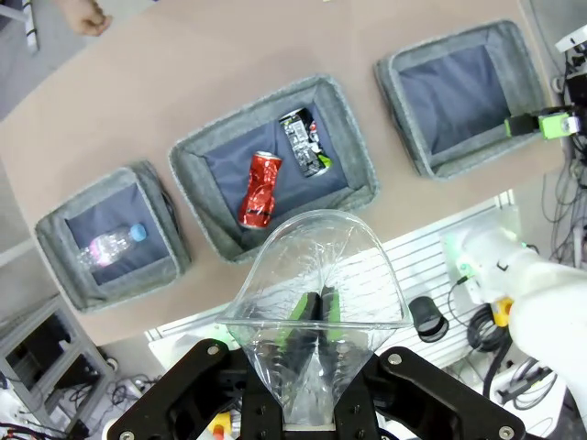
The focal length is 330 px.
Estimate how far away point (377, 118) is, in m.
0.550
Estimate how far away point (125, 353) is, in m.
1.720
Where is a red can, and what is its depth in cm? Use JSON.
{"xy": [258, 205], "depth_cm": 54.4}
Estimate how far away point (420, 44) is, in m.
0.445
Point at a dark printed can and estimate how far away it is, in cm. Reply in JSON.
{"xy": [298, 124], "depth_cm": 50.4}
